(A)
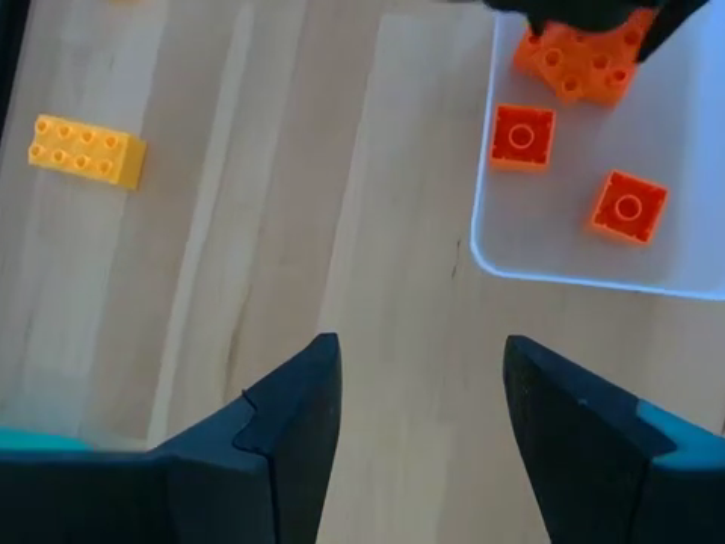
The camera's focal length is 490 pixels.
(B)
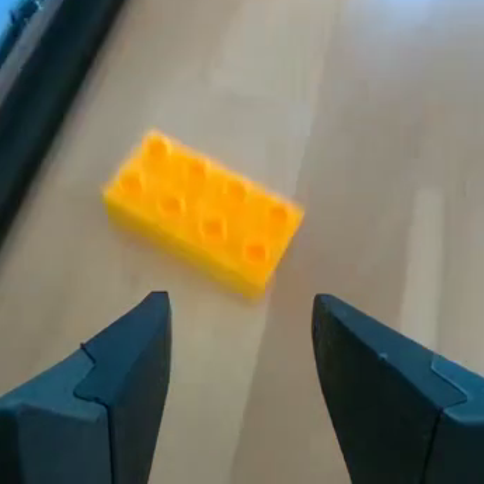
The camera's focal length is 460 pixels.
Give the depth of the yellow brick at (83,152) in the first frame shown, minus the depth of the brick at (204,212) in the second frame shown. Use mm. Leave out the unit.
138
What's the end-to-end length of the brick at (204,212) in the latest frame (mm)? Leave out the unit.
68
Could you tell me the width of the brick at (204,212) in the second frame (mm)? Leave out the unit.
37
